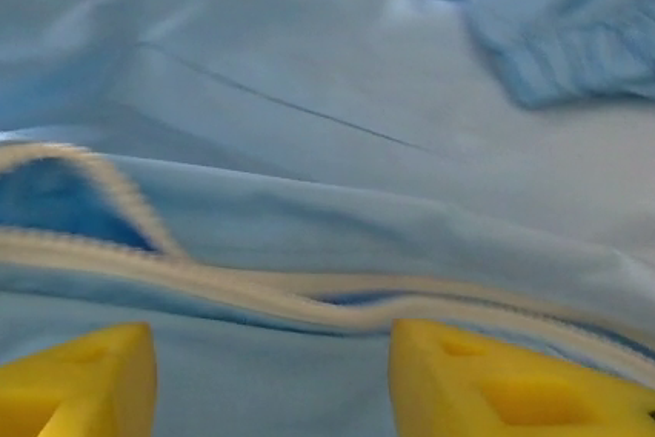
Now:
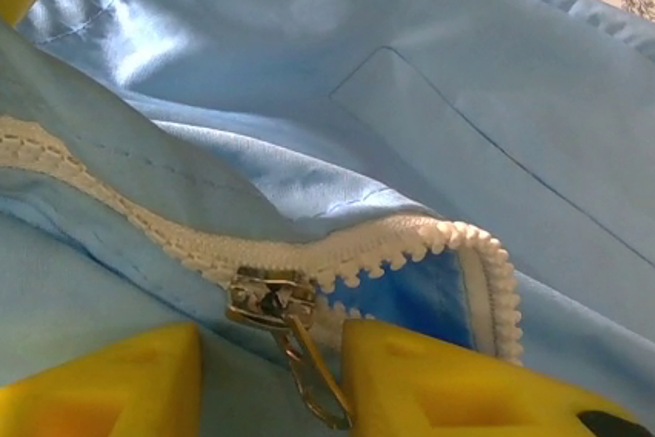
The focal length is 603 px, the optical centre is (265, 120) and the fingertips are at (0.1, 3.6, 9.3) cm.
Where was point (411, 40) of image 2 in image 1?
[158, 32]
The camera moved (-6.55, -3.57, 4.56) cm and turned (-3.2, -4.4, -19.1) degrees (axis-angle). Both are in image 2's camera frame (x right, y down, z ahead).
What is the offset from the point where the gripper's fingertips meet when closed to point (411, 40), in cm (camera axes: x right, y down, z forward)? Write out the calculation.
Match in image 1: (158, 32)
Lens distortion: small
With the camera's turn undone = (158, 32) rotated by (3.2, 4.4, 19.1) degrees = (244, -24)
Shift in x = 244 - 411 = -167 px
Pixels from centre = 244 - 265 = -21 px
Depth = (focal length * move right - pixels from centre * move ahead) / shift = (603 * (-6.55) - (-21) * 4.56) / (-167) = (-3949.65 - (-95.76)) / (-167) = -3853.89 / (-167) = 23.1 cm
Right of the camera = (x - centre x) * depth / focal length = (411 - 265) * 23.1 / 603 = 5.6 cm
Down from the camera = (y - centre y) * depth / focal length = (40 - 120) * 23.1 / 603 = -3.1 cm
Offset = (right, down, depth) - fingertips = (5.6, -3.1, 23.1) - (0.1, 3.6, 9.3) = (5.5, -6.7, 13.8) cm
Between the fingers? no
